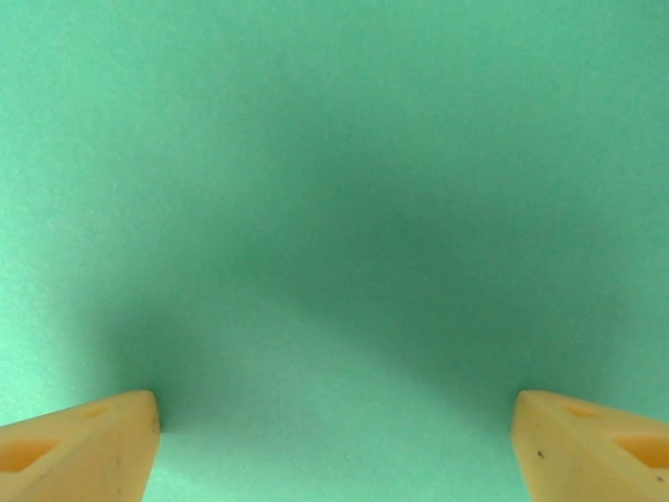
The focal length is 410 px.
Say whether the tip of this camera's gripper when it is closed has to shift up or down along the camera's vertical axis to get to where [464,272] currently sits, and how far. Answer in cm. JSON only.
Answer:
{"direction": "up", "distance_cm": 3.2}

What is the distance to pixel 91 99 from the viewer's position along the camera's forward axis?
2.76 inches

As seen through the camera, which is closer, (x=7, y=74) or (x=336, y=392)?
(x=7, y=74)

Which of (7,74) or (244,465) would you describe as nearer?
(7,74)

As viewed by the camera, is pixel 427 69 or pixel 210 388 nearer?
pixel 427 69

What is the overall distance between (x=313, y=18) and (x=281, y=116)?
1.6 centimetres

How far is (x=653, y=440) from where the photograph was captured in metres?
0.07

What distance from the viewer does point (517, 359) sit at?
8.8 centimetres

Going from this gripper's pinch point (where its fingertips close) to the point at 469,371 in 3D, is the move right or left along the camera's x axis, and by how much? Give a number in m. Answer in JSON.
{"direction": "right", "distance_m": 0.029}

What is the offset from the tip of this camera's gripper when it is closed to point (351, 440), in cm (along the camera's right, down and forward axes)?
(0.3, 0.8, 0.3)

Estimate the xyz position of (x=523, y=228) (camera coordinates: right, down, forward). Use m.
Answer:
(0.036, -0.005, 0.078)

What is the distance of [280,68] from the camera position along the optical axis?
0.07 meters

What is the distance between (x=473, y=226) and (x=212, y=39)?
0.183 ft

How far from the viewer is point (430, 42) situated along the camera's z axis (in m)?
0.07

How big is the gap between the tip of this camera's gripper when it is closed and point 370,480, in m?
0.02

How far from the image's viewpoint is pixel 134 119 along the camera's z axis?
71mm

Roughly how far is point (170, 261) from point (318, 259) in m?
0.03

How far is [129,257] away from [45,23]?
1.62 inches

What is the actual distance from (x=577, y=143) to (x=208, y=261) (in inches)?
2.81

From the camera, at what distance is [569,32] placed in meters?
0.07

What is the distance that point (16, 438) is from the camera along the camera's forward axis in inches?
2.76

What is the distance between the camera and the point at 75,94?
0.07 meters

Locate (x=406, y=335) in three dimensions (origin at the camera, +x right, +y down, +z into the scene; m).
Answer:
(0.015, 0.017, 0.086)

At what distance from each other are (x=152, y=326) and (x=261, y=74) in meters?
0.06

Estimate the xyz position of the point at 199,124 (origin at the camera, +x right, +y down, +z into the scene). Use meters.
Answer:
(-0.024, -0.023, 0.071)
